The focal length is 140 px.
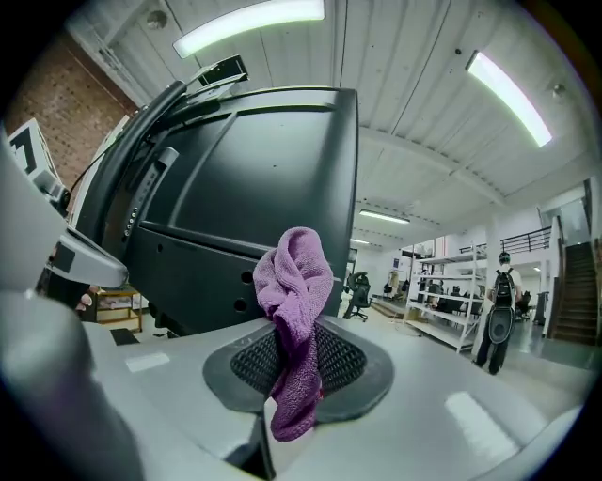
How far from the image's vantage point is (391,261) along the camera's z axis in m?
3.87

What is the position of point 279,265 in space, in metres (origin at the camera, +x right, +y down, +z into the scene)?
(-0.017, 0.017, 0.112)

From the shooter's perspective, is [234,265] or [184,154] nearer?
[234,265]

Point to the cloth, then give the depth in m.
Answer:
[293, 302], 0.096 m

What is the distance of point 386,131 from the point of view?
1.29 metres

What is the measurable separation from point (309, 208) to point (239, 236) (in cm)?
9.8

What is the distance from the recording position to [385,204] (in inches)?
110.48

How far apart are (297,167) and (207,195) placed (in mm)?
151

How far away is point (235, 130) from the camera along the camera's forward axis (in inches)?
9.78

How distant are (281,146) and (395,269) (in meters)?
4.73

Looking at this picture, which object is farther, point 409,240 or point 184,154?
point 409,240

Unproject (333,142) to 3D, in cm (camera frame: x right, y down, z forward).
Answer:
(5.5, -17.3, 20.9)

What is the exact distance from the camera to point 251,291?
145 mm

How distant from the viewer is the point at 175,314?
0.455 ft

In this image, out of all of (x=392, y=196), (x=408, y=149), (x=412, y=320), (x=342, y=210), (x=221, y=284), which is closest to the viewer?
(x=221, y=284)

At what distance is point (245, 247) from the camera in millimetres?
165

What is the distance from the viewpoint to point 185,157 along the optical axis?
246 millimetres

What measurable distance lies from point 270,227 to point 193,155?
278 mm
